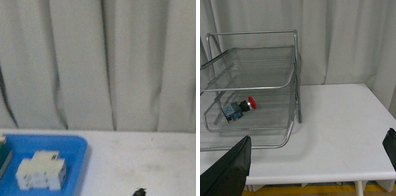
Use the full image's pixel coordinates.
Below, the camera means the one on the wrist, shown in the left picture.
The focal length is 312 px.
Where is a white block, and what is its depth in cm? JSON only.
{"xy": [42, 170], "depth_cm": 52.7}
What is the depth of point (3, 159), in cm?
57.4
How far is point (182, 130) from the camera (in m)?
0.686
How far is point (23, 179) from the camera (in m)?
0.527
